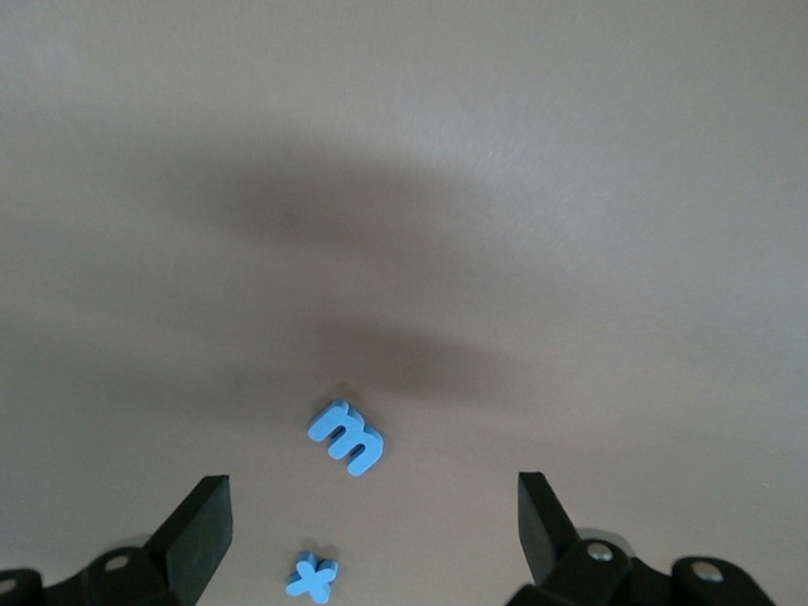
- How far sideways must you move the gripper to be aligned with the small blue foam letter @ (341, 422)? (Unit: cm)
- 2.1 centimeters to the left
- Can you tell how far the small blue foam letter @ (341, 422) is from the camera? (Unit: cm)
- around 24.2 centimeters
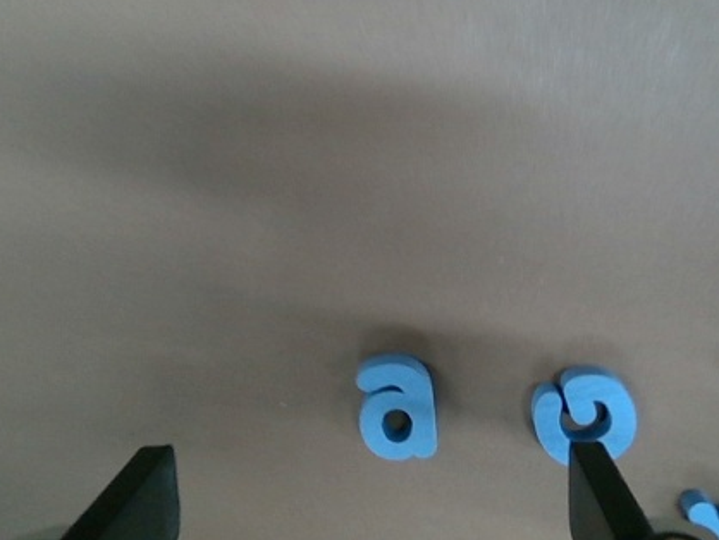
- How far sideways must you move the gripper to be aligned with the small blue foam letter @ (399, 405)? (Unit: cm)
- 0.6 centimeters to the right
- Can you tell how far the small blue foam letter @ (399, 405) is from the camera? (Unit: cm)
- around 20.5 centimeters
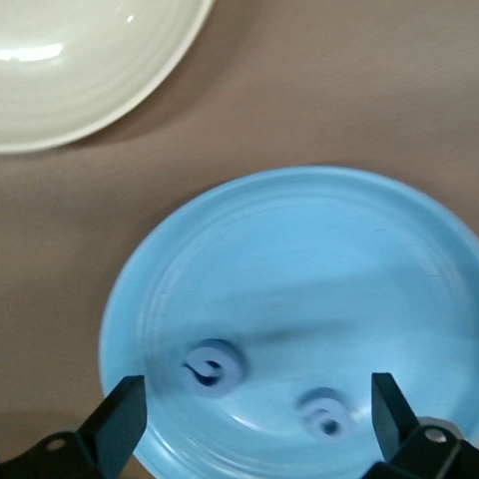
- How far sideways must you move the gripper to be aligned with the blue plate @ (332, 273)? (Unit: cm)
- 3.6 centimeters to the right
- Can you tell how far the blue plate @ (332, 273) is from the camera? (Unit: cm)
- around 19.7 centimeters
